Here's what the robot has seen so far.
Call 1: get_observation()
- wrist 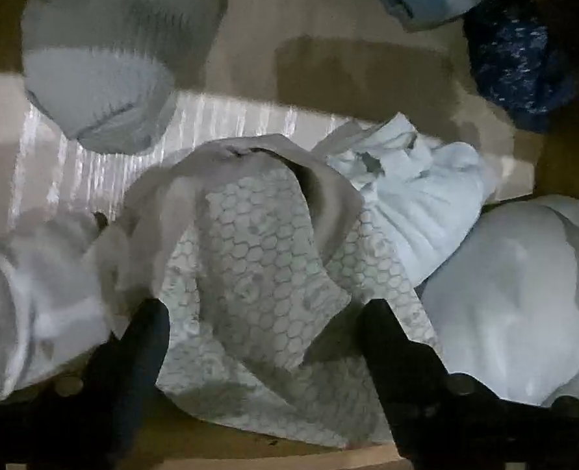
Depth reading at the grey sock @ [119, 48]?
The camera is 11.5 cm from the grey sock @ [119, 48].

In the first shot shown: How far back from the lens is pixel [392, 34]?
Estimated at 18.4 cm.

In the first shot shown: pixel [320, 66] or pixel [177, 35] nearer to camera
It looks like pixel [177, 35] is nearer.

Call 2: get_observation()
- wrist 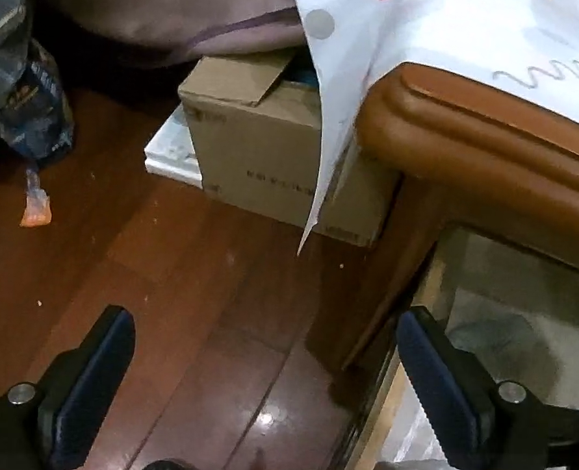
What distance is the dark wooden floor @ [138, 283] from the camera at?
About 60.2 cm.

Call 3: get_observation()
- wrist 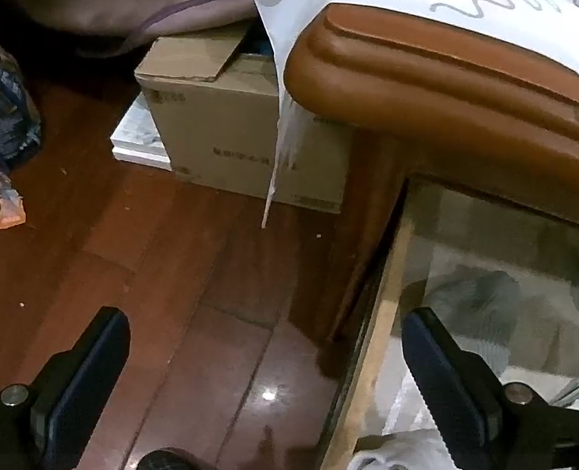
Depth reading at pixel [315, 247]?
About 60.4 cm from the camera.

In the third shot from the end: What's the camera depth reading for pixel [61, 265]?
12.4 cm or so.

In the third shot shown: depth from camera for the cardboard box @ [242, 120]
About 48.3 cm.

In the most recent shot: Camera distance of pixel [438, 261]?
30.7 cm.

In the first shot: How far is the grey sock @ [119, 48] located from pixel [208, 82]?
Around 5.2 cm, point to point.

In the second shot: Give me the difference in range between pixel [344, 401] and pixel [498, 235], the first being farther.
Looks like 32.7 cm.

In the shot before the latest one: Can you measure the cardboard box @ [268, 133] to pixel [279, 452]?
Just about 41.9 cm.

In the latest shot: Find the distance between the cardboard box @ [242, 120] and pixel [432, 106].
They're about 40.3 cm apart.

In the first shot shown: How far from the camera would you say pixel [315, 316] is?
It's about 11.2 cm away.

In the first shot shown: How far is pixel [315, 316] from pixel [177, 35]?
About 10.6 cm, straight-line.

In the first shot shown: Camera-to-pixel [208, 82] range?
Depth: 16.2 cm.

